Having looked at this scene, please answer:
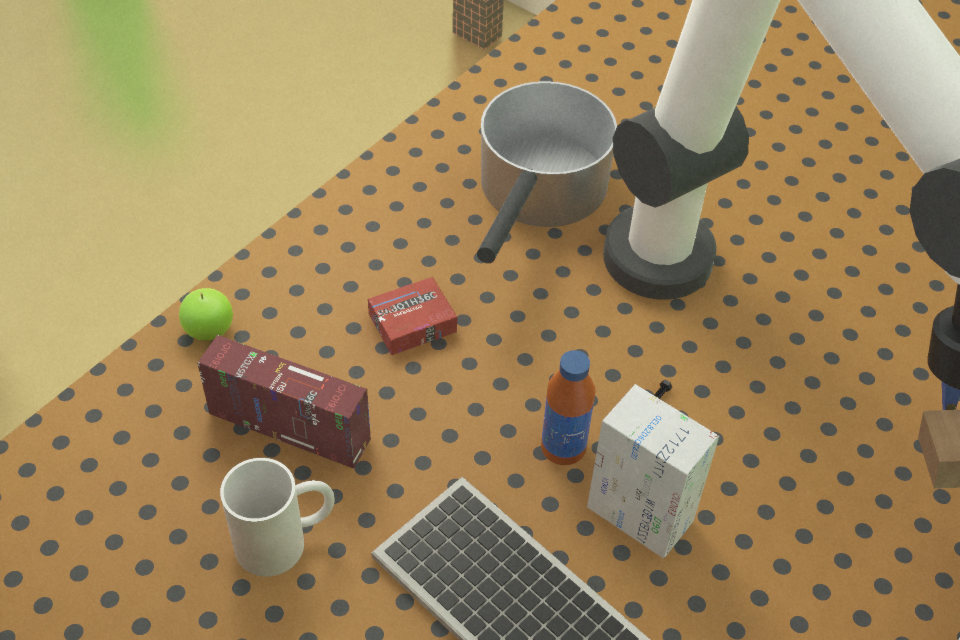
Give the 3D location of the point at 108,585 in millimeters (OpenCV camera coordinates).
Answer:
(-372, 266, 1280)

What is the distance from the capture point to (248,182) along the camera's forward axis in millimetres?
2713

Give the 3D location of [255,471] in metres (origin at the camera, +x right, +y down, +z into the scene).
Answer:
(-0.222, 0.150, 1.264)

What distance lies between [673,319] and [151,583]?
66.3 cm

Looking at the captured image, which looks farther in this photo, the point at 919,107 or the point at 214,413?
the point at 214,413

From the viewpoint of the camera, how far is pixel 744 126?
4.613ft

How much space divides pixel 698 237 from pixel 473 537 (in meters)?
0.490

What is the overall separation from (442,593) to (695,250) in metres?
0.539

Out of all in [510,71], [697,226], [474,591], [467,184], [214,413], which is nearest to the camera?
[474,591]

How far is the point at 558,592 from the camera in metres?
1.270

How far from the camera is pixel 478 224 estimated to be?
5.280ft

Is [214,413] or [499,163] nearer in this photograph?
[214,413]

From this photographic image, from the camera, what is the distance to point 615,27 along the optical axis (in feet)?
6.129

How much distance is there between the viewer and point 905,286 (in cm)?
156.2

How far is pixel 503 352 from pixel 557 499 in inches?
8.04

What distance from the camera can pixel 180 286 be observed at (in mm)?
2525

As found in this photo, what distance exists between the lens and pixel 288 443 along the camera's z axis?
4.564 ft

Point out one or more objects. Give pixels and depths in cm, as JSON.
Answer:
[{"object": "pot", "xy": [543, 144], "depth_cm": 170.0}, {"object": "box", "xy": [412, 315], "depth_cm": 147.5}]
